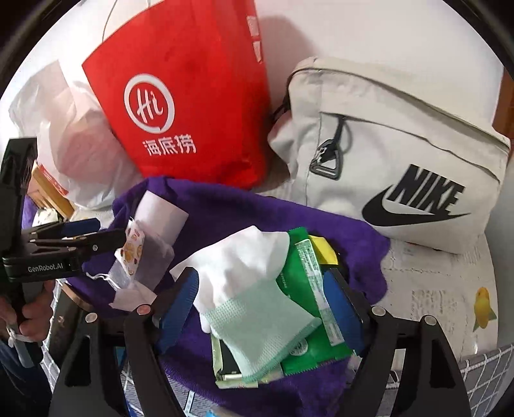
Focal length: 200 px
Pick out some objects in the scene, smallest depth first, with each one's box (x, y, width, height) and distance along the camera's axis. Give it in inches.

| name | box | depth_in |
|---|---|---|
| white and green cloth | [170, 226, 151, 156] | 5.1 |
| green plastic package | [276, 227, 76, 149] | 6.2 |
| white tissue roll | [134, 191, 55, 55] | 8.4 |
| purple cloth | [69, 177, 320, 240] | 10.0 |

